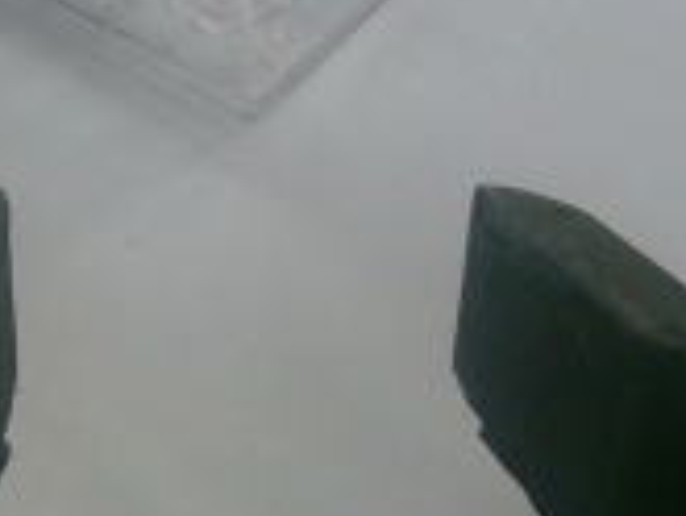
(1) what is distance of the point at <60, 210> to the camera
(Unit: centimetres) Leave out the unit.
Solution: 23.5
(2) Looking at this photo, what's the depth of the point at <239, 164> (centimetres)? Leave out the unit.
Solution: 24.7
(3) Where along the depth axis is the point at <168, 230>, counting from the camera (centimetres)? Leave out the unit.
Solution: 23.2
